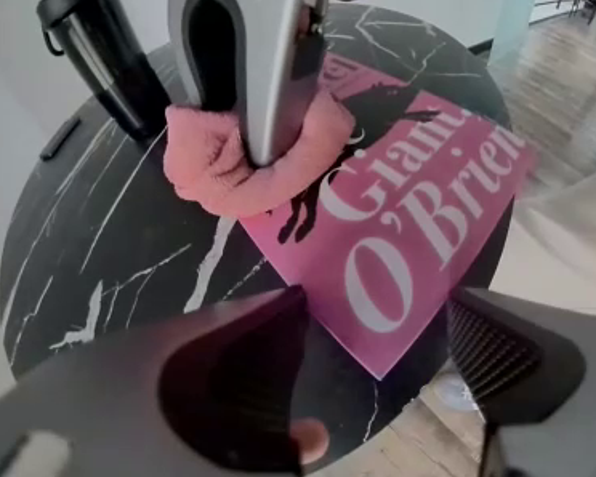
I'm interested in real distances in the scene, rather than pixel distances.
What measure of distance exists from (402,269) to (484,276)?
0.05 meters

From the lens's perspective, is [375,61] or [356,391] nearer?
[356,391]

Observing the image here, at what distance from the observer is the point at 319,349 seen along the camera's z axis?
0.417 feet

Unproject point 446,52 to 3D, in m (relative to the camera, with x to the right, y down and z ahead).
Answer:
(0.167, -0.221, 0.193)

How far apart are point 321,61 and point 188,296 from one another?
16.2 centimetres

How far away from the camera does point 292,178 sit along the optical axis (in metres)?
0.13

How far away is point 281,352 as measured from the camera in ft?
0.21

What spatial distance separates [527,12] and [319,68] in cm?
197.5

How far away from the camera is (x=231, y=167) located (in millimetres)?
134

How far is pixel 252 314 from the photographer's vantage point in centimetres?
6.0

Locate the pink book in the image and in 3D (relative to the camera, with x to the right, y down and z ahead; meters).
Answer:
[415, 236], at (0.053, 0.001, 0.103)

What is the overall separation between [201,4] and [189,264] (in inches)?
6.31

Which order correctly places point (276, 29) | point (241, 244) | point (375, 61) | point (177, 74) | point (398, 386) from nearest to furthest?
1. point (276, 29)
2. point (398, 386)
3. point (241, 244)
4. point (375, 61)
5. point (177, 74)

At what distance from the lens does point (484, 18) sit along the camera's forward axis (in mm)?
703

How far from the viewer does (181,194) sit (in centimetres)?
14.9

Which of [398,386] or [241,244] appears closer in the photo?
[398,386]

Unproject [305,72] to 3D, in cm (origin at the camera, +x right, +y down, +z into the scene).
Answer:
(-0.1, -8.1, 10.4)

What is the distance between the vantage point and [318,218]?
12.3cm
